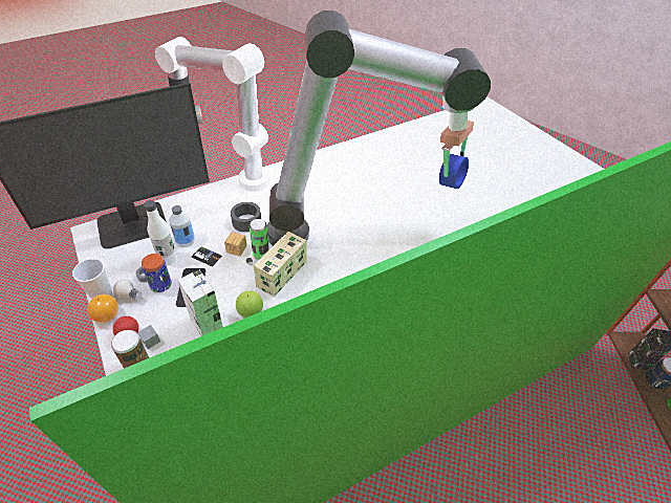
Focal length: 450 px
the card near <207, 256> or the can near <128, 348> in front:
the can
camera depth of point <401, 178>:
1.73 metres
distance the block near <235, 243> to the can near <128, 348>:
0.47 metres
the block near <235, 243> distance from viewpoint:
1.39 metres
larger camera distance point <277, 283> or point <498, 428>:
point <498, 428>
distance from point <312, 227> to the card near <207, 256>:
0.36 metres
camera depth of point <113, 201>:
1.40 metres
